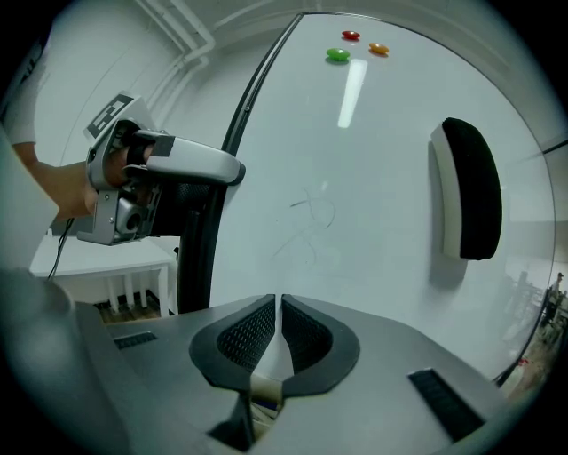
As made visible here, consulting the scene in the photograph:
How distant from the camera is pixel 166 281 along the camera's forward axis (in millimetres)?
725

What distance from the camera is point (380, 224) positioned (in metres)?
0.101

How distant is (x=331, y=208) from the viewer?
0.108 metres

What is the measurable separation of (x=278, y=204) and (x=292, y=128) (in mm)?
80

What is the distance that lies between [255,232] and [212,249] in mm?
48

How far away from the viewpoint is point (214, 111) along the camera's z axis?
2.777 ft

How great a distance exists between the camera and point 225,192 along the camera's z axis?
122mm

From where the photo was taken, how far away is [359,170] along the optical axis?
0.344 feet

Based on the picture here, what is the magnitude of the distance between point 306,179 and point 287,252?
66mm

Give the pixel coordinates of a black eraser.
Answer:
[470, 191]

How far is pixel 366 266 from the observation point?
0.327 ft

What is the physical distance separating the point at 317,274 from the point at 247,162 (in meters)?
0.122

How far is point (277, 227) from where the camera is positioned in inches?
4.53

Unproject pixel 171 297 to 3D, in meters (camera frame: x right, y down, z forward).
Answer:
(-0.929, 0.578, 0.843)

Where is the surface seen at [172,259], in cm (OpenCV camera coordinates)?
(-81.5, 23.1, 80.4)
